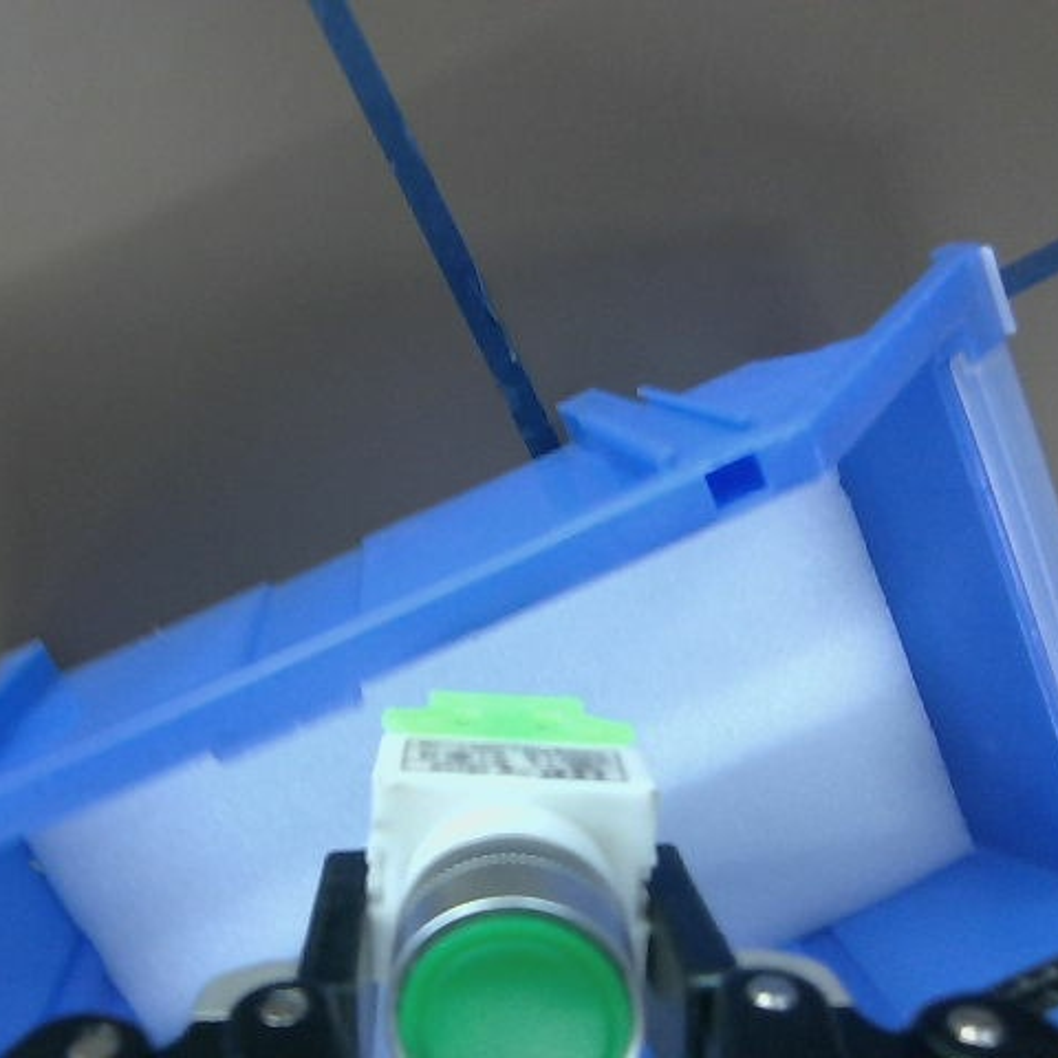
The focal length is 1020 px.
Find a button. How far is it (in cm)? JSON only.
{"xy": [510, 880], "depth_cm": 13.0}
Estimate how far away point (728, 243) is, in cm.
31.7
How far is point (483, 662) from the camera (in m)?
0.31
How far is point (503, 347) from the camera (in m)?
0.32
